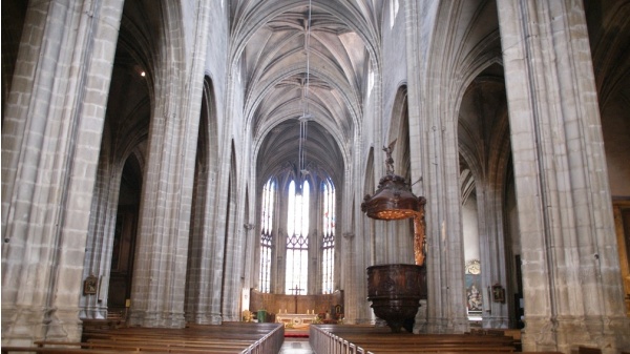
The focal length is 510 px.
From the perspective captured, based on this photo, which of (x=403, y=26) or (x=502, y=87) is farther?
(x=502, y=87)

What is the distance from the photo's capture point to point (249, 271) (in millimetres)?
34938

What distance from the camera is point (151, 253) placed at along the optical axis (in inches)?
464

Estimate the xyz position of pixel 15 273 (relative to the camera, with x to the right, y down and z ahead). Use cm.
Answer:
(-363, 117, 623)

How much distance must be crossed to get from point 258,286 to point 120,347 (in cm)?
3404

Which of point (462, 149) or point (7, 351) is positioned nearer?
point (7, 351)

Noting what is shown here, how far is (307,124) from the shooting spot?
1399 inches

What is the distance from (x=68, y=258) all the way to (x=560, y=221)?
6.40 metres

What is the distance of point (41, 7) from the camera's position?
7137 millimetres

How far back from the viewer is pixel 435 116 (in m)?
13.5

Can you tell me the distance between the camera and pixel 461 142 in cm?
2158

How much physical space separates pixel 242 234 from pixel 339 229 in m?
11.3

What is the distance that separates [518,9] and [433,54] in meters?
5.94

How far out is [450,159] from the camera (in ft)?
43.0

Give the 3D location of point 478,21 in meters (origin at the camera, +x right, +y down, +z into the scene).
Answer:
(4.32, -4.11, 13.63)

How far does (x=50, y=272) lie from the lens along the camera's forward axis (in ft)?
21.3

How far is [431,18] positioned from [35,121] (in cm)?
1009

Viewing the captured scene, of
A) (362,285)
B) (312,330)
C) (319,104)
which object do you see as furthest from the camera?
(319,104)

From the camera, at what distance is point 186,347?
5688 millimetres

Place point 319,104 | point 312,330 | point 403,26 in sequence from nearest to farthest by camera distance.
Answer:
1. point 403,26
2. point 312,330
3. point 319,104

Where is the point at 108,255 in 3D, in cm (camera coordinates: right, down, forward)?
(-849, 324, 2120)

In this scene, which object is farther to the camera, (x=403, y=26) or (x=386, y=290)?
(x=403, y=26)

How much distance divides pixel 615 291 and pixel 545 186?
4.90 feet
